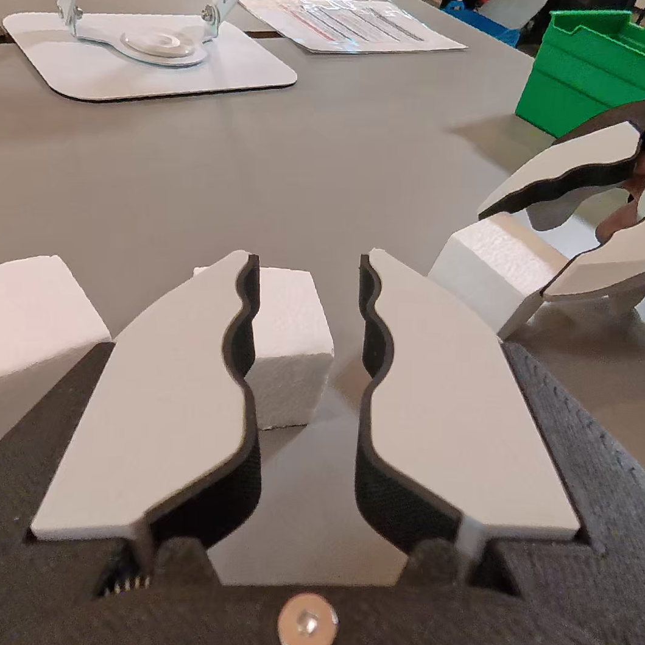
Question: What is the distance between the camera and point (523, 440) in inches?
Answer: 3.0 inches

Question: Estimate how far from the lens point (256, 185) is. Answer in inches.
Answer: 13.0 inches

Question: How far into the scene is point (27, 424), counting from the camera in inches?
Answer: 3.0 inches

